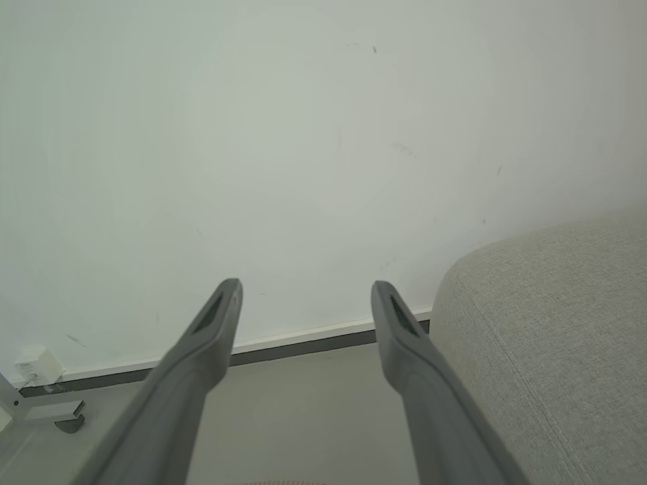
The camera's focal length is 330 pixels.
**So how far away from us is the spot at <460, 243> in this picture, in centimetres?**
Around 67.9 cm

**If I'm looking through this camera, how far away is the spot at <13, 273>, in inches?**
Around 28.7 in

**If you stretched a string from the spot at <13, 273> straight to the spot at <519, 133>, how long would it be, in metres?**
Around 1.124 m

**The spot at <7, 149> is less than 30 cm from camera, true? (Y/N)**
N

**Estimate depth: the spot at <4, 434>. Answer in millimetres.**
Around 685 mm

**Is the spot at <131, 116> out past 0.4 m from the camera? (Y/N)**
Y

